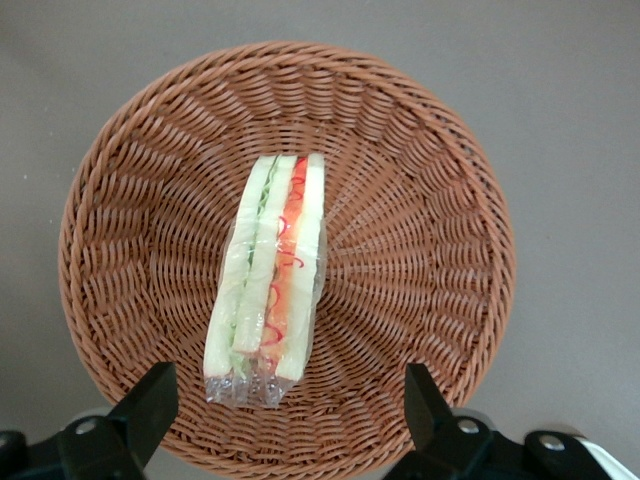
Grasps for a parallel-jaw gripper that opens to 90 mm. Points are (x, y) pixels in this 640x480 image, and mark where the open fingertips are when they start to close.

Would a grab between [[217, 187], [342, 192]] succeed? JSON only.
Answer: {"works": false, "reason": "off_balance"}

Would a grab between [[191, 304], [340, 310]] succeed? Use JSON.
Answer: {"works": true}

